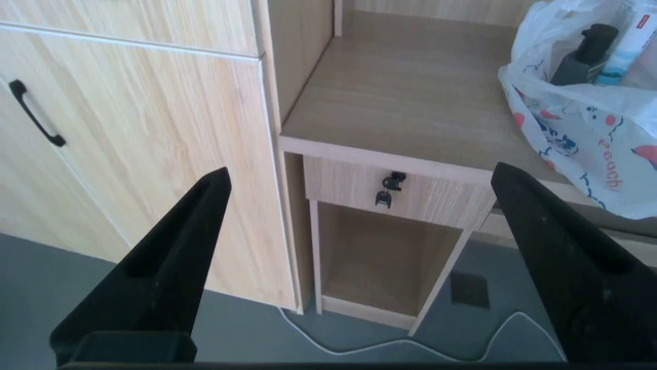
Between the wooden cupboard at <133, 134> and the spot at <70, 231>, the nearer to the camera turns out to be the wooden cupboard at <133, 134>.
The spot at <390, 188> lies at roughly 50.2 cm from the camera.
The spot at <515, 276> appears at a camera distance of 108.0 cm.
